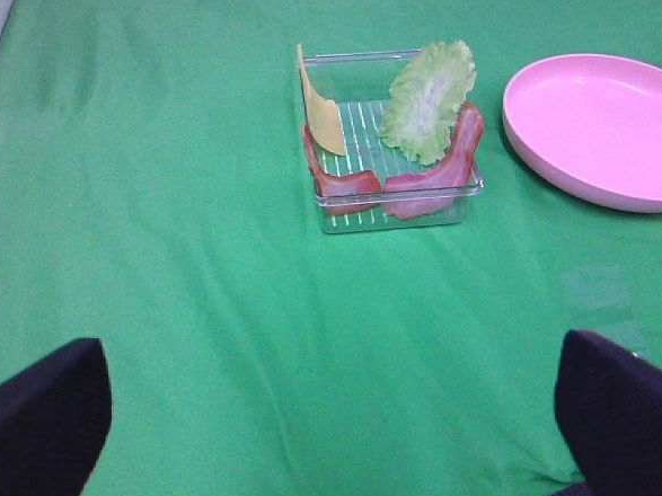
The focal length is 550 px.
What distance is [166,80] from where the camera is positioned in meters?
0.587

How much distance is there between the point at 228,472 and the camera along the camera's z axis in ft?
1.142

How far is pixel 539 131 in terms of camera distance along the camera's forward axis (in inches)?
21.20

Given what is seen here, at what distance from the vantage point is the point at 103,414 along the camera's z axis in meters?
0.118

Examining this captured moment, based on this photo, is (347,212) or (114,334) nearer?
(114,334)

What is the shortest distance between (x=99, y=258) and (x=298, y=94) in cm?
26.3

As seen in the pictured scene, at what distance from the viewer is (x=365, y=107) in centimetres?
56.5

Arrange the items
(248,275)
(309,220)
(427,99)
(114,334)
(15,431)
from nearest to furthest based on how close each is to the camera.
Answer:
(15,431)
(114,334)
(248,275)
(309,220)
(427,99)

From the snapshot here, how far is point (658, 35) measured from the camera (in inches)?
25.78

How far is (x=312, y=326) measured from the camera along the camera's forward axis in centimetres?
41.0

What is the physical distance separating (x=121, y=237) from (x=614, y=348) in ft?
1.368

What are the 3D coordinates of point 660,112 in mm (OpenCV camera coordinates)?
(327, -135, 551)

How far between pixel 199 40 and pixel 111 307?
1.166 ft

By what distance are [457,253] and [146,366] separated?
0.825ft

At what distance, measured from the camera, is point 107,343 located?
0.400 meters

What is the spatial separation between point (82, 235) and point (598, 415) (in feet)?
1.429

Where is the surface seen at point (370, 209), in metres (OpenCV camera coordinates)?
(0.033, -0.032, 0.457)

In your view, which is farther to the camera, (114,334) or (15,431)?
(114,334)

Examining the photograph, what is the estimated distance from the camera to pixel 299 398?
37.7 centimetres

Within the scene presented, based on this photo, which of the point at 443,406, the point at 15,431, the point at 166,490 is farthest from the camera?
the point at 443,406

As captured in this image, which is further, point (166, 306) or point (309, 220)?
point (309, 220)

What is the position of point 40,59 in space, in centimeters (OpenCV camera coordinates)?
(-31.6, -20.5, 60.4)

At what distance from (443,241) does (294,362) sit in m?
0.161
